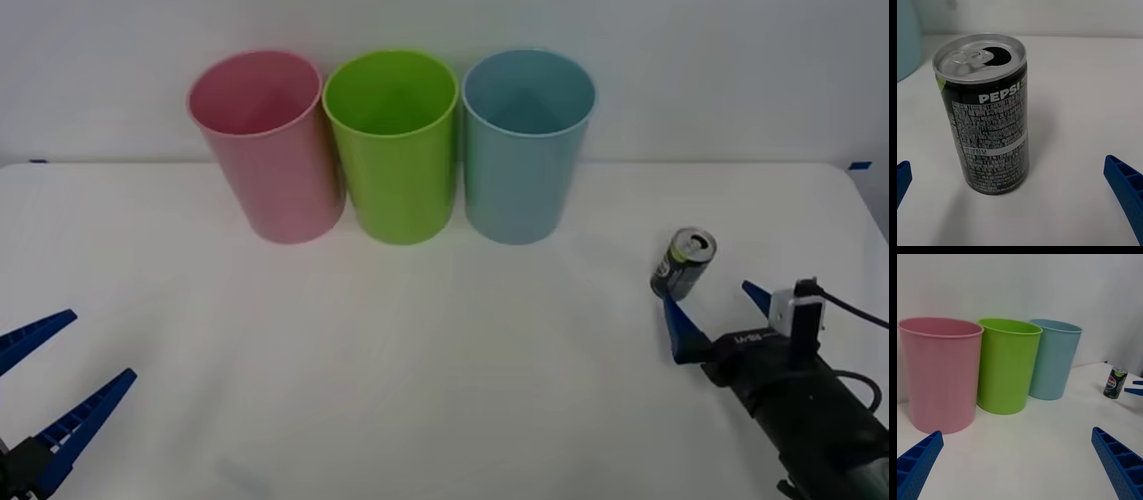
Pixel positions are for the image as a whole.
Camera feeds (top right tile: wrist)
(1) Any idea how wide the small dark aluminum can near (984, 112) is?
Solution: 47 mm.
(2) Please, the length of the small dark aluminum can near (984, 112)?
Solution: 113 mm.
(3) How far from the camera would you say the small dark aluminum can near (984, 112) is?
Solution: 139 mm.
